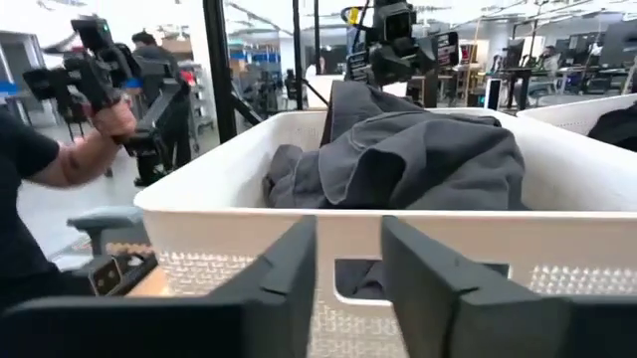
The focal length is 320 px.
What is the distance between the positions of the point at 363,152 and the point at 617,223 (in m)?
0.17

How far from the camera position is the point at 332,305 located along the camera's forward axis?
193 millimetres

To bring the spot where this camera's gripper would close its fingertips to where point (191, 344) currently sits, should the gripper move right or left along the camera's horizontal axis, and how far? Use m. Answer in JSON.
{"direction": "left", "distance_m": 0.024}

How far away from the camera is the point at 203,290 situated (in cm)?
20.5

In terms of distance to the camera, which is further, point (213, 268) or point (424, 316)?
point (213, 268)

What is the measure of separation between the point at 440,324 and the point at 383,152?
0.22 meters

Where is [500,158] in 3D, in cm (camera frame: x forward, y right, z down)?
(29.9, 17.1, -1.9)

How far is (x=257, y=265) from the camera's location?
7.0cm

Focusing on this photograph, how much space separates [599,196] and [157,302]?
332 mm

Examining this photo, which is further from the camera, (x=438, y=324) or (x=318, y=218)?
(x=318, y=218)

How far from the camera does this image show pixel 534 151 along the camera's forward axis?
0.36 m

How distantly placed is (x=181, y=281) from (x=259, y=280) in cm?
16.6

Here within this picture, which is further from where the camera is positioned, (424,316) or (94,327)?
(424,316)

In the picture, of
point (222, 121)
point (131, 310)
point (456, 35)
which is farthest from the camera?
point (222, 121)

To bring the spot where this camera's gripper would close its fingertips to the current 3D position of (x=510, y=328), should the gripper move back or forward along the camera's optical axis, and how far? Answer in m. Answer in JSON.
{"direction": "back", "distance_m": 0.061}

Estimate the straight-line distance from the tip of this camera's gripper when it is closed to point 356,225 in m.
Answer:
0.07

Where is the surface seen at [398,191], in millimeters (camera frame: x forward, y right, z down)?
(287, 72, 11)

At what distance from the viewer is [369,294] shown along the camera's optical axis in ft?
0.87

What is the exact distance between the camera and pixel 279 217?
0.18 metres

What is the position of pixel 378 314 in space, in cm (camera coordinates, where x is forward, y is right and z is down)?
(19.3, 3.7, 8.2)

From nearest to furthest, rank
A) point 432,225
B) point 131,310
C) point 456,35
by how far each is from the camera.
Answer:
point 131,310, point 432,225, point 456,35

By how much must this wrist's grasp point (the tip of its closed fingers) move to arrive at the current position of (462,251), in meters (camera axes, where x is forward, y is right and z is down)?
(0.063, 0.067, 0.020)

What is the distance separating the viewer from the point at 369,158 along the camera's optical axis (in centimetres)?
27.6

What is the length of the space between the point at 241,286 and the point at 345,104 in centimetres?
41.8

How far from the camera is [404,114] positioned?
376mm

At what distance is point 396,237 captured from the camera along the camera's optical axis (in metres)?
0.09

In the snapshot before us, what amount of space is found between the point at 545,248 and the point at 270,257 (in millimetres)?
158
